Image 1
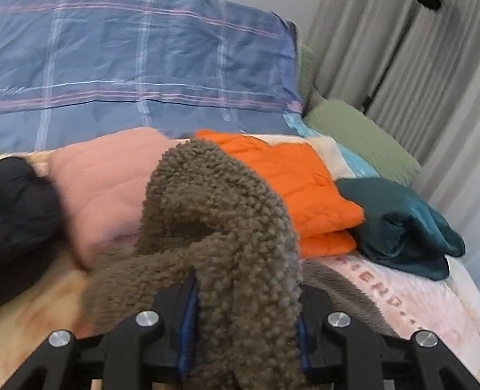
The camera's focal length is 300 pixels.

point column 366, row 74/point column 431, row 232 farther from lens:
point column 366, row 74
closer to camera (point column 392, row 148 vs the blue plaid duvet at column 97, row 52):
blue plaid duvet at column 97, row 52
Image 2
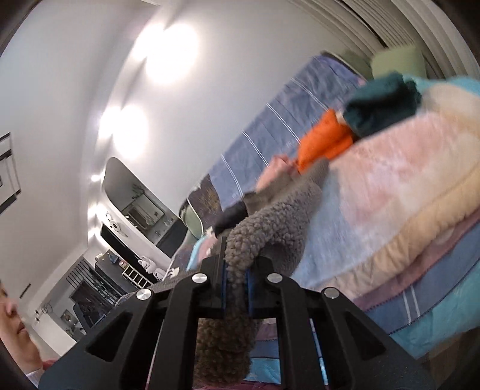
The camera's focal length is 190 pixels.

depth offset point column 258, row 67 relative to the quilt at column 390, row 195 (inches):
43.6
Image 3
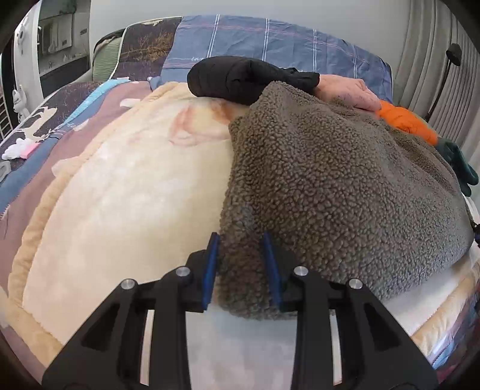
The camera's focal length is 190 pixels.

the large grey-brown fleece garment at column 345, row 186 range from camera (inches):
4.8
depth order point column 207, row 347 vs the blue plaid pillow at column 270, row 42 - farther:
blue plaid pillow at column 270, row 42
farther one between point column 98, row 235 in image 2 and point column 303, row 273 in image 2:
point column 98, row 235 in image 2
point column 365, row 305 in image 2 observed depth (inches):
6.3
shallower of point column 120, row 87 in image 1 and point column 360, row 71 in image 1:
point column 120, row 87 in image 1
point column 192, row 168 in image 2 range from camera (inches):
79.3
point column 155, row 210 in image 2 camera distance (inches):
182.4
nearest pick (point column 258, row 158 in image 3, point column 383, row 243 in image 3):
point column 383, row 243 in image 3
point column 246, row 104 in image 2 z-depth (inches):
59.1
